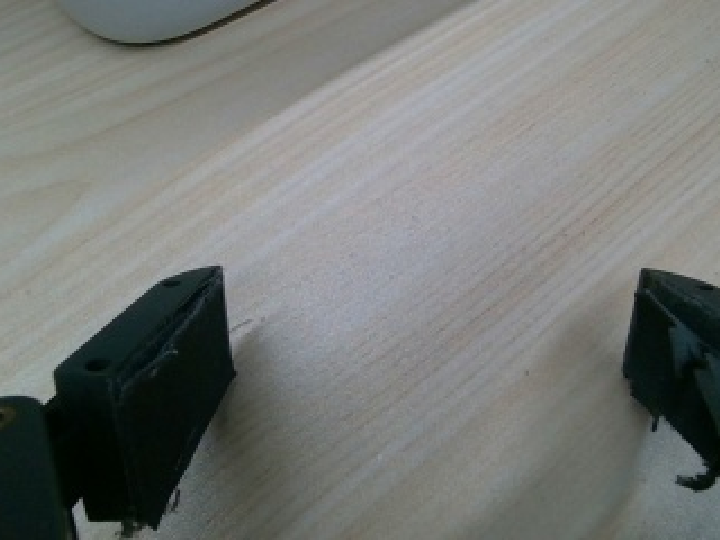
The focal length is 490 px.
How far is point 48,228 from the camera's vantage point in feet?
0.402

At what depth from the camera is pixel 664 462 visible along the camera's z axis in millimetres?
90

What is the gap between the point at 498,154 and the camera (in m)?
0.127

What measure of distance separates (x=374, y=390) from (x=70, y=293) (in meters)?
0.073

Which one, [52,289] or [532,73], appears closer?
[52,289]

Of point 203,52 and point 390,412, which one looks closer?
point 390,412

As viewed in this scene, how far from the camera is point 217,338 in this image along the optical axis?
8.7 cm

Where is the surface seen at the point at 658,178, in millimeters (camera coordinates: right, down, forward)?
(77, -23, 121)

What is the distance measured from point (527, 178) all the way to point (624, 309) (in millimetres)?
40

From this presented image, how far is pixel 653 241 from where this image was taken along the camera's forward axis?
11.3cm

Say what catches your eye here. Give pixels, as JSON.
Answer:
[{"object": "white tray", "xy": [149, 12]}]

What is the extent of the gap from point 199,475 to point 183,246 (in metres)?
0.052

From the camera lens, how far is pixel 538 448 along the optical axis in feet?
0.305

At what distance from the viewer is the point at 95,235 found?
12.1 centimetres

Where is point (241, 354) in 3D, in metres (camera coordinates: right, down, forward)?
(-0.025, 0.018, 0.105)

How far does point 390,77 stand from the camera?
0.141 m

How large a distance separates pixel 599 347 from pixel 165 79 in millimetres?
137

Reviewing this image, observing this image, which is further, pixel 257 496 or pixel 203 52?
pixel 203 52
